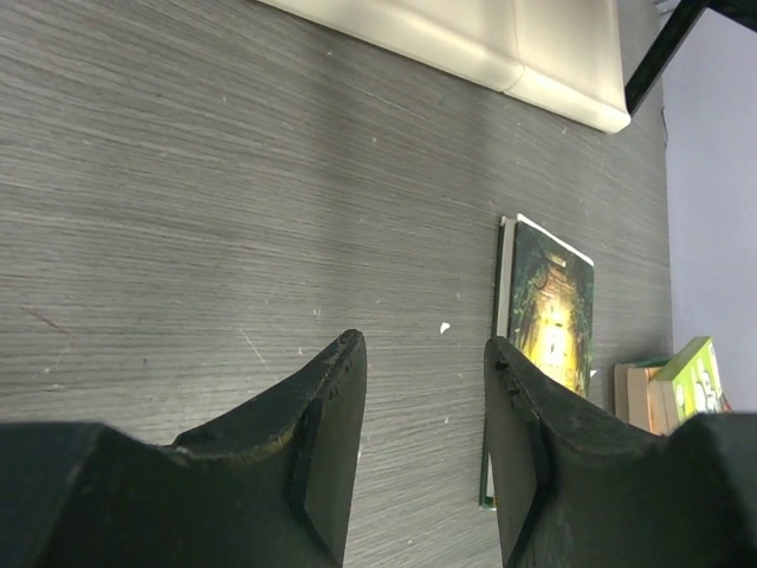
Q1. Guess how far the book near (x=544, y=275) is from the lens. I need it in cm.
A1. 42.7cm

Q2. The gripper needs to line up with the book near (x=544, y=275); what side-to-side move does that take, in cm?
A2. 9.7cm to the right

